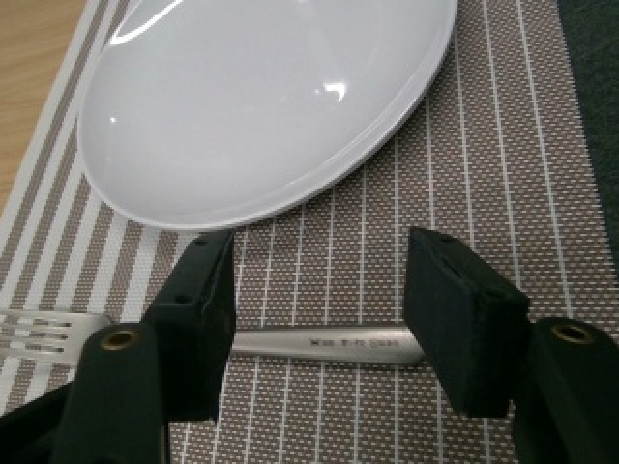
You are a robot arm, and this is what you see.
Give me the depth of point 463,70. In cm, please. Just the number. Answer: 18.1
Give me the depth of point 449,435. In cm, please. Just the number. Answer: 12.9
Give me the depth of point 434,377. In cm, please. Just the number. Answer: 13.7
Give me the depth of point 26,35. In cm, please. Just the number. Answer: 33.6
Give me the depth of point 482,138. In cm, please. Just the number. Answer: 16.5
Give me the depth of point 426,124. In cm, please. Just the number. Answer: 17.6
